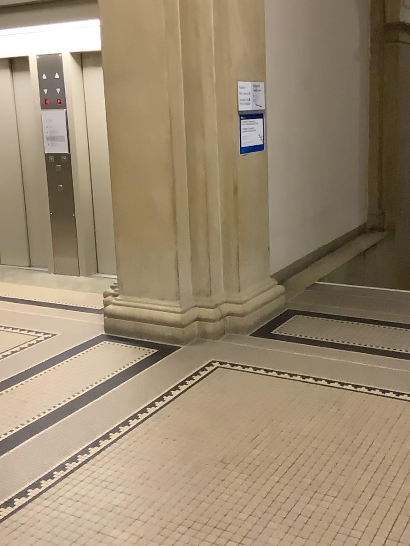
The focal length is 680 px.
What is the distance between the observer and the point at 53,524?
9.13 feet

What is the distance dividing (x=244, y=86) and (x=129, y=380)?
2.20 meters

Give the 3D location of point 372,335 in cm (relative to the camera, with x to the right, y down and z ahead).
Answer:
(117, 44, 473)

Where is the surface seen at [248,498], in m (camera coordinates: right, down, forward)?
(0.18, 0.94, 2.89)

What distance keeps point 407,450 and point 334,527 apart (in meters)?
0.71

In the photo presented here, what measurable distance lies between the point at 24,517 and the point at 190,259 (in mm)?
2421

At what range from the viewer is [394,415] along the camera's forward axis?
11.7 ft

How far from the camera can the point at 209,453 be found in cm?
327

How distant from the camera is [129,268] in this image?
493 cm

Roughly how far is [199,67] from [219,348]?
1.93 m

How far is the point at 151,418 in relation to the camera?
12.0 feet

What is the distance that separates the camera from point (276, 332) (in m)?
4.86

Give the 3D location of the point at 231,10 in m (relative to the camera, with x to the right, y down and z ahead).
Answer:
(0.19, -1.84, 4.66)

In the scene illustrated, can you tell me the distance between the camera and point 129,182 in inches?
186

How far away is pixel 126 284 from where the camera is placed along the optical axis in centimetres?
498

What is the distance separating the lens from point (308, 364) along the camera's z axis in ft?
14.1

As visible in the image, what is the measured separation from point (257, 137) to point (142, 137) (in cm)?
85
